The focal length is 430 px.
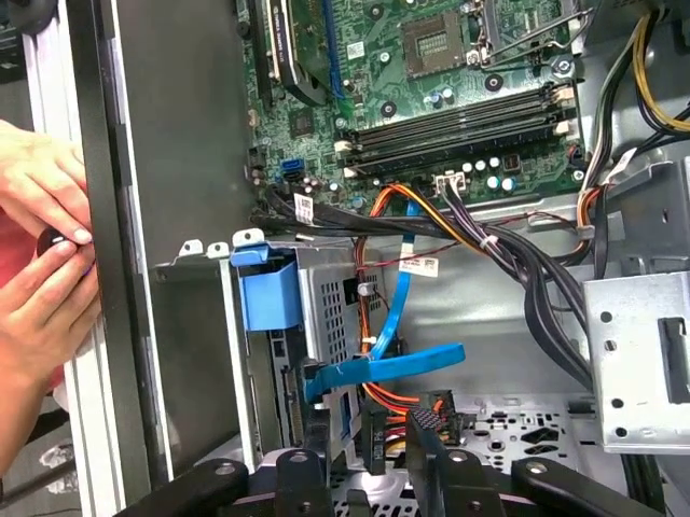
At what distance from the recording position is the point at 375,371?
156mm

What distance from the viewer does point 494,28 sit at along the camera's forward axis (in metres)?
0.289

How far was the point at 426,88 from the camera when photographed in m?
0.310

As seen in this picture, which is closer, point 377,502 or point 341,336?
point 377,502

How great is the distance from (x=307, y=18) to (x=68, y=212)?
0.288 m

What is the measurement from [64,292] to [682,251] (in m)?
0.457

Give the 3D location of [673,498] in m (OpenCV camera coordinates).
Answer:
(0.141, 0.100, 0.181)

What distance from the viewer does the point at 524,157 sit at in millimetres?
287

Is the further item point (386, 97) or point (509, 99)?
point (386, 97)

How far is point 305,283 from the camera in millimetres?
206

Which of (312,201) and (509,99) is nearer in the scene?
(312,201)

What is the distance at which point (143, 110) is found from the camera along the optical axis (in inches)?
9.06

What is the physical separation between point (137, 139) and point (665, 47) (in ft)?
1.051

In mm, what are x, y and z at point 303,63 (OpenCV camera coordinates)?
(-26, -131, 279)

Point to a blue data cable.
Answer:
[401,367]

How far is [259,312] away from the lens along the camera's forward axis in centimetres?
20.2

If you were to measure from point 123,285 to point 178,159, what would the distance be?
0.089 metres

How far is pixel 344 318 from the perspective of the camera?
24.9 cm
